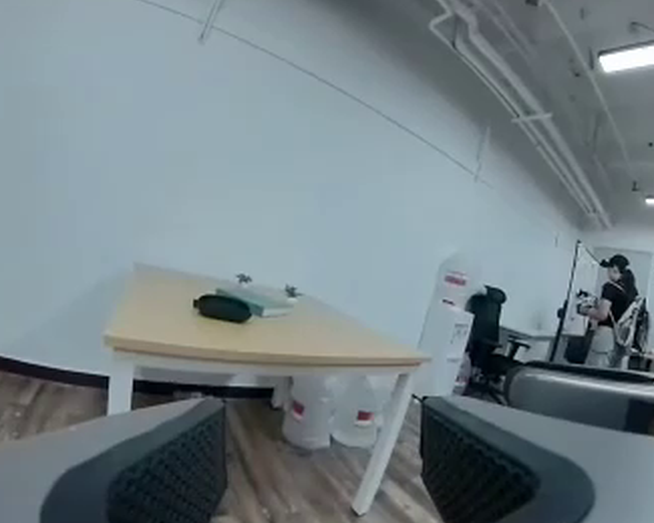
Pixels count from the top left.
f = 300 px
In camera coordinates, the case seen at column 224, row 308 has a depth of 87cm.
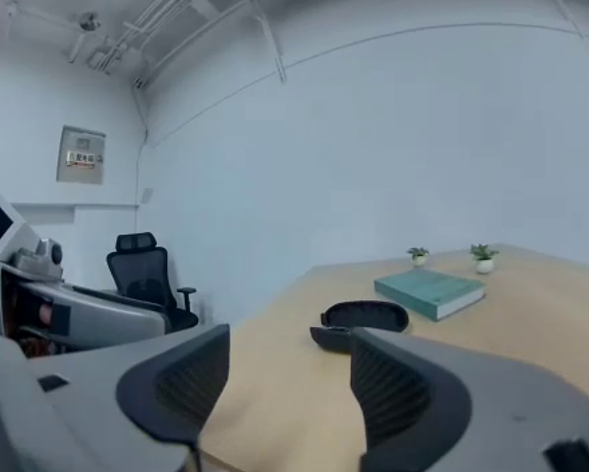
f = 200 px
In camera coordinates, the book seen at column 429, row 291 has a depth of 42cm.
